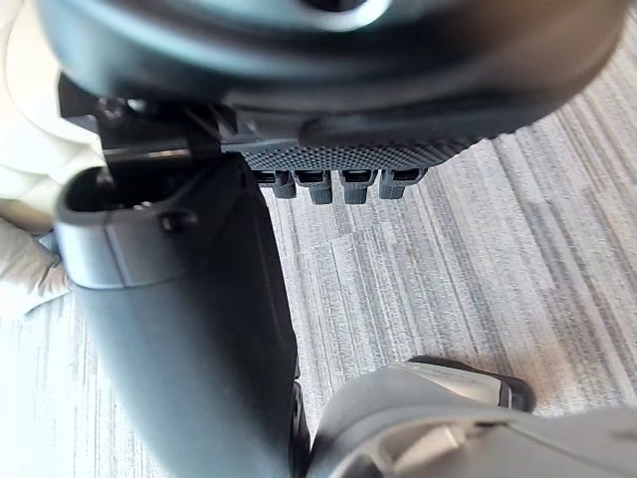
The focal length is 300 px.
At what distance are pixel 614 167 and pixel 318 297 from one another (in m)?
0.570

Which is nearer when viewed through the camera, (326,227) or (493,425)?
(493,425)

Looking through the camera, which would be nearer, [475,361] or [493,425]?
[493,425]

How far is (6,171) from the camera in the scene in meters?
0.803

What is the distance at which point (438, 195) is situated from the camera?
0.589m

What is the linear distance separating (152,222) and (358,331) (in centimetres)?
58.5

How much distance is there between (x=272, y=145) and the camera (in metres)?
0.064

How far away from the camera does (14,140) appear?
2.333 ft

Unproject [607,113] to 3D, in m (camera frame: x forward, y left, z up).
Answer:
(0.514, -0.489, 0.230)

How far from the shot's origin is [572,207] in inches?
19.75

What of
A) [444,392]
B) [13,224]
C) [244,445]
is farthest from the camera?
[13,224]

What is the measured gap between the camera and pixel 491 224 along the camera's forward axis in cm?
54.2

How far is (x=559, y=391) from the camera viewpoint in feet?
1.489

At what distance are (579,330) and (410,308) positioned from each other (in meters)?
0.253

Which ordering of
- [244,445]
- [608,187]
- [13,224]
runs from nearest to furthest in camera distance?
[244,445] < [608,187] < [13,224]

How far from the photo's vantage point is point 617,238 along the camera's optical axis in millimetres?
469

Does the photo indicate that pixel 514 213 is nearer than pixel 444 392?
No

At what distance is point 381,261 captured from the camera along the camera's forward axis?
60.4 centimetres

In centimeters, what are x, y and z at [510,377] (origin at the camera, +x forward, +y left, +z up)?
(48.1, -29.4, -21.2)

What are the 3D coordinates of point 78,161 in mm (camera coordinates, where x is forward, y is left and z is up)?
(814, 675, 227)

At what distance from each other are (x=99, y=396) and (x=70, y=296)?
372 mm

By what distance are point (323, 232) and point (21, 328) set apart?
123.0cm

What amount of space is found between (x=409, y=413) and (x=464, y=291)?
1.655 ft
